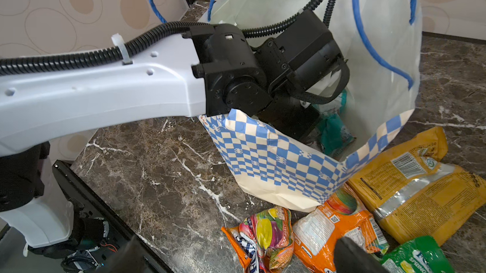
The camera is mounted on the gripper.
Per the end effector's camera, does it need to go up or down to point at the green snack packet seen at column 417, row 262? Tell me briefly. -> It's down.
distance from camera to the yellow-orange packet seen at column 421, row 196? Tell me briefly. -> The depth is 32.2 centimetres.
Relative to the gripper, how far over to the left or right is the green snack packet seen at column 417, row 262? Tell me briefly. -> About 25.3 centimetres to the right, I think.
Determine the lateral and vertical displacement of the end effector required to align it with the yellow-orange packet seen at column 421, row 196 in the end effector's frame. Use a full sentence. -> Move the gripper 29.6 centimetres to the right and 13.7 centimetres down.
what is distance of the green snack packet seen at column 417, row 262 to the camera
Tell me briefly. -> About 28.1 centimetres.
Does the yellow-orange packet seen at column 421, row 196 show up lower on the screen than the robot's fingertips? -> No.
